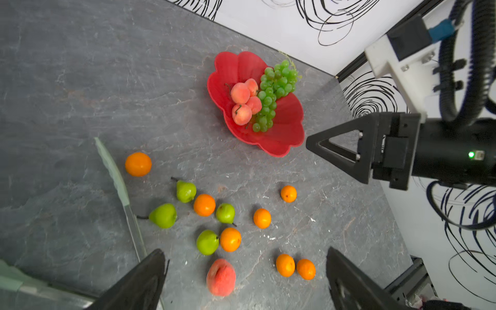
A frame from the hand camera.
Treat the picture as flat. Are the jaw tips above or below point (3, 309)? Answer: Above
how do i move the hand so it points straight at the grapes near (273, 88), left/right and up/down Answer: Right by 70 mm, up by 33 mm
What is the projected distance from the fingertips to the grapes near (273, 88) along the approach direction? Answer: 397 mm
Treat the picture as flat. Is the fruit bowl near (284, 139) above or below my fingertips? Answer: Above
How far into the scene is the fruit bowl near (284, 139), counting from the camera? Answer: 412 mm
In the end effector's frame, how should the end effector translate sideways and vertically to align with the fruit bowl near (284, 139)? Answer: Right by 91 mm, down by 64 mm
